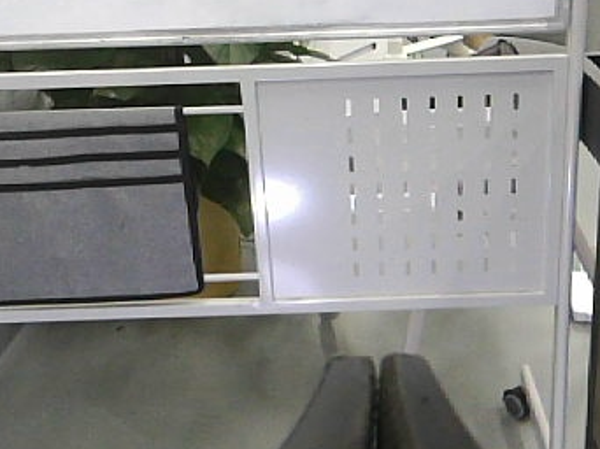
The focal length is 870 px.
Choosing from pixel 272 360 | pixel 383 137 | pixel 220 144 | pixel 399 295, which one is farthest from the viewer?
pixel 272 360

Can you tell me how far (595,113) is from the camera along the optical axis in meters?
1.13

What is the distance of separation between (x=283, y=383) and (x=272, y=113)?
0.82 metres

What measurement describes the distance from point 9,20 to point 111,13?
13.7cm

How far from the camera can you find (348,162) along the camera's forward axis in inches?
49.34

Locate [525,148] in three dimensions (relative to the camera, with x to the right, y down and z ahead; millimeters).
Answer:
(323, -110, 1223)

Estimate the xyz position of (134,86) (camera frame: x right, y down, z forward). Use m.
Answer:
(-0.232, -0.194, 1.239)

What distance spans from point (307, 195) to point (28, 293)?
45.2cm

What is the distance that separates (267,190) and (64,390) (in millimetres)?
891

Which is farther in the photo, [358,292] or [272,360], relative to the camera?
[272,360]

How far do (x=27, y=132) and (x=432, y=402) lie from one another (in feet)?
4.05

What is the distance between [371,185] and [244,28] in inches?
11.26

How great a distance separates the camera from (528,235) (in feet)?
4.19

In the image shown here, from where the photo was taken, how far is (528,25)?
3.761ft

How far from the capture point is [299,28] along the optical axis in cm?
117.9

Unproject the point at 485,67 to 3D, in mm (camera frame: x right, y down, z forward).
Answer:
(253, -216, 1172)

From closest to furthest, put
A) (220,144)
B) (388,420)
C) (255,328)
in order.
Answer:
1. (388,420)
2. (220,144)
3. (255,328)

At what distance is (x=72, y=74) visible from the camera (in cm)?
121.4

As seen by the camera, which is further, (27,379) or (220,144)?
(27,379)

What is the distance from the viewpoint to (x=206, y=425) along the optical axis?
1768mm

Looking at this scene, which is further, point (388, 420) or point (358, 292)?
point (358, 292)

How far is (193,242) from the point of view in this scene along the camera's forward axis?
1.31 m

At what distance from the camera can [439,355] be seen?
1931 millimetres
